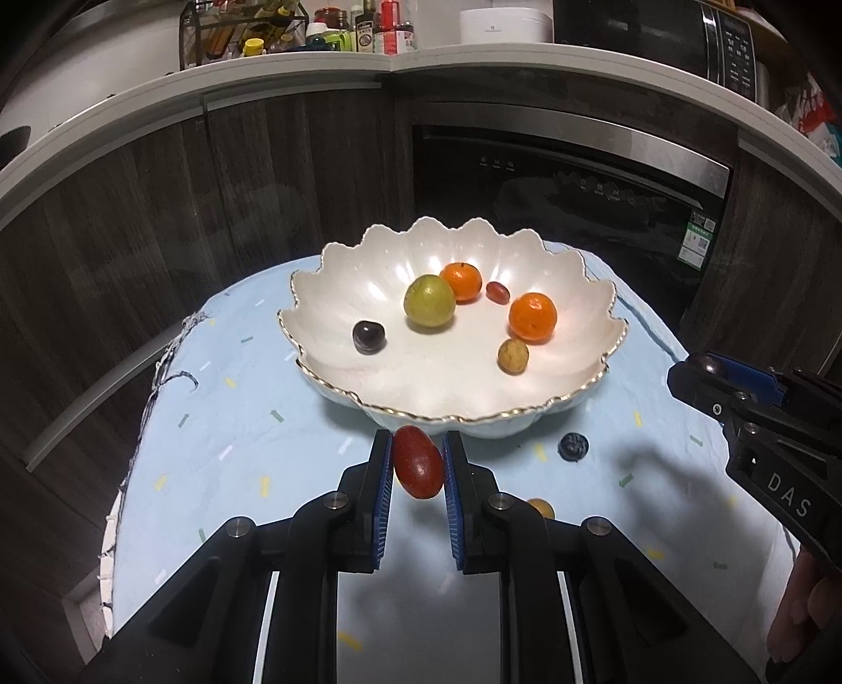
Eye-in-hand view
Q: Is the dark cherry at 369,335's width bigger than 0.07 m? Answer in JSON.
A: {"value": false}
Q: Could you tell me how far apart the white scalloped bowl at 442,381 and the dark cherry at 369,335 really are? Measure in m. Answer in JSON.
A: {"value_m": 0.073}
